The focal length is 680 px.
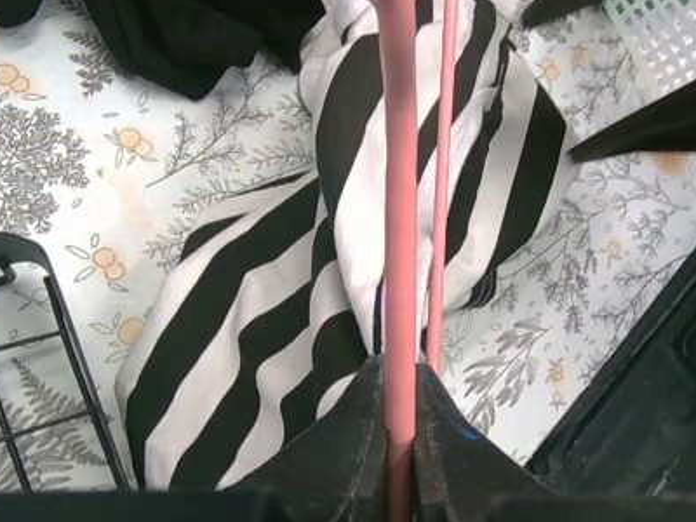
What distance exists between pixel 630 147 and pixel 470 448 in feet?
0.740

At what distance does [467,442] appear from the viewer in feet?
0.306

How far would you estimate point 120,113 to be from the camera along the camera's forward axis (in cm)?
34.6

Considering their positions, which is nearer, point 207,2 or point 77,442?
point 77,442

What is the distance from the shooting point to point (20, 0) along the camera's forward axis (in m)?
0.318

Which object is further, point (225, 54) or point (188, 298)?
point (225, 54)

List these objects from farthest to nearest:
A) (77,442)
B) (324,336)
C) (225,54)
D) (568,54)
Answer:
(568,54)
(225,54)
(77,442)
(324,336)

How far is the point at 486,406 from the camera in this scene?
1.240ft

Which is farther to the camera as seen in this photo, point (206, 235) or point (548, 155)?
point (548, 155)

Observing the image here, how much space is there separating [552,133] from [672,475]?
235mm

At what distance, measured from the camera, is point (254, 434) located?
26.6 centimetres

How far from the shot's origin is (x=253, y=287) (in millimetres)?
276

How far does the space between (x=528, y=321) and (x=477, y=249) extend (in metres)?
0.110

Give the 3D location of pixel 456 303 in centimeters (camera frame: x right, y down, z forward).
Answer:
(5.2, 2.0, 32.1)

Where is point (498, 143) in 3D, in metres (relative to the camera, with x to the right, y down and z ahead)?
(0.075, -0.058, 0.336)

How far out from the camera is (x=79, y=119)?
1.112 feet

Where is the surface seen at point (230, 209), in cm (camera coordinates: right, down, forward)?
(-5.5, -2.4, 33.2)

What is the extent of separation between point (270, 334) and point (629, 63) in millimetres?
349

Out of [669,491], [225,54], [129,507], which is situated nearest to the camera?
[129,507]

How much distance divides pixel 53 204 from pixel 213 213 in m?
0.071

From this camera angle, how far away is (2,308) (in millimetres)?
309

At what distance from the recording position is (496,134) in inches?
13.33

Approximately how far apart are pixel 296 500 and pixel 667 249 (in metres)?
0.438
